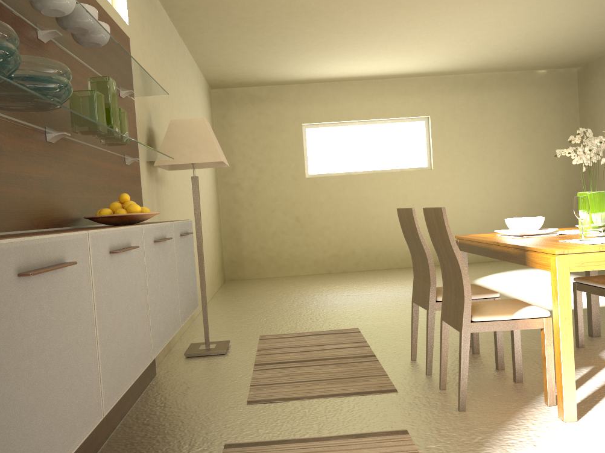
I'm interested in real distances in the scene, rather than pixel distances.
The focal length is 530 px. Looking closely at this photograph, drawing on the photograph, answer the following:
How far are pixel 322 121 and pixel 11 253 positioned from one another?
7.49 metres

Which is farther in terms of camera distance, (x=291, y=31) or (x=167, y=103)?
(x=291, y=31)

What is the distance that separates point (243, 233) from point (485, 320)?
238 inches

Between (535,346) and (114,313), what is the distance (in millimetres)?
2974

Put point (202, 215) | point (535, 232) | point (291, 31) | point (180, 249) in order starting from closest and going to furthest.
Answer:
point (180, 249) < point (535, 232) < point (291, 31) < point (202, 215)

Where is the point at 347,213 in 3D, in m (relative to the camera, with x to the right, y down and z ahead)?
(0.70, -0.20, 8.43)

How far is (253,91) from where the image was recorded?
8.31 meters

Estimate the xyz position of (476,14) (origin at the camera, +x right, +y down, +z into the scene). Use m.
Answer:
(1.85, -2.26, 5.69)

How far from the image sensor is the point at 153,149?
2.87 meters

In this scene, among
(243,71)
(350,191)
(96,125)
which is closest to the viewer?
(96,125)

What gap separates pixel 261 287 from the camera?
743cm

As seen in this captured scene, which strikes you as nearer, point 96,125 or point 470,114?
point 96,125

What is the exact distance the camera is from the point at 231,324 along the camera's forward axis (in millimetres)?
5105

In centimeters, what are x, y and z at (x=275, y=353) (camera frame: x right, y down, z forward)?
(-20, 94, 395)

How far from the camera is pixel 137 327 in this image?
6.68 feet

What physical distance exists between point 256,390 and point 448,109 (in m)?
6.51

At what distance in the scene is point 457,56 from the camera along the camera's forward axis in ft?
24.1

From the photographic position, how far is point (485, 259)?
8.53 m

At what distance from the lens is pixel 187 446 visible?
2.46 m

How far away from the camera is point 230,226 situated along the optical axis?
836 cm

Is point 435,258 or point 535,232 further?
point 435,258

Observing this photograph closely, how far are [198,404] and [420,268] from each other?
5.14 feet

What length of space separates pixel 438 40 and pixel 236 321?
4164 millimetres
